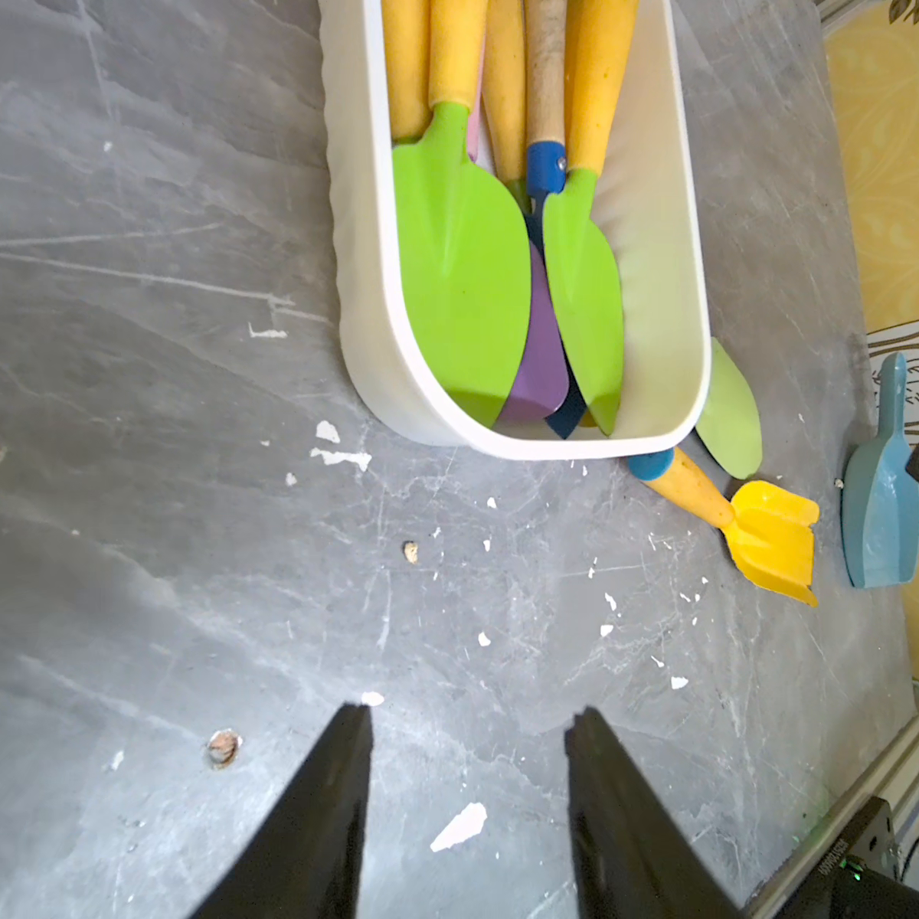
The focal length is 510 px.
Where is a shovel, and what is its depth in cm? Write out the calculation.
Pixel: (881, 492)
Opposite edges: (881, 367), (881, 586)
Apparent size = 586 - 367 = 219 px
Real size ~ 19.2 cm
Distance = focal length * real size / apparent size = 510 * 19.2 / 219 = 44.7 cm
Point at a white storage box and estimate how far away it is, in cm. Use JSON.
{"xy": [647, 189], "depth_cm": 25.0}
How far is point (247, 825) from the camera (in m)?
0.164
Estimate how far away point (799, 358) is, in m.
0.441
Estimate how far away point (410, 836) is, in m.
0.195
